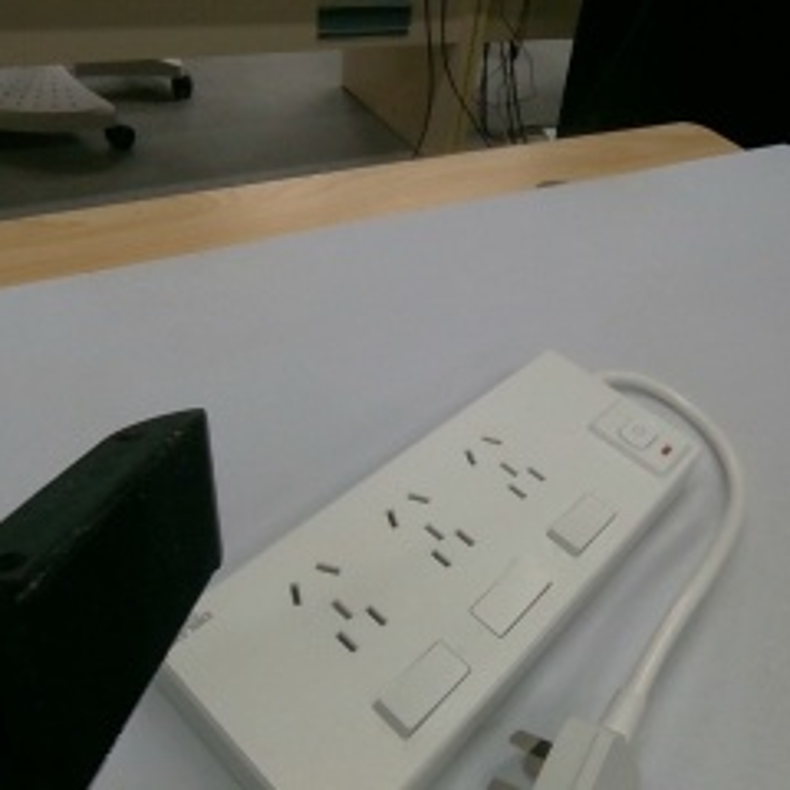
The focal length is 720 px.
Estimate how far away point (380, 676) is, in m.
0.214
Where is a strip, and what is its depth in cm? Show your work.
Position in the image: (432, 577)
Edges: (352, 489), (522, 659)
Apparent size = √((522 - 352)² + (659 - 489)²) = 240 px
True size ≈ 8.4 cm
Distance = focal length · true size / apparent size = 720 · 8.4 / 240 = 25.2 cm
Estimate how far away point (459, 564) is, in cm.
24.6
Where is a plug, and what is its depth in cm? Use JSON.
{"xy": [564, 758], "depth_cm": 19.7}
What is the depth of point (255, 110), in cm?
190.7
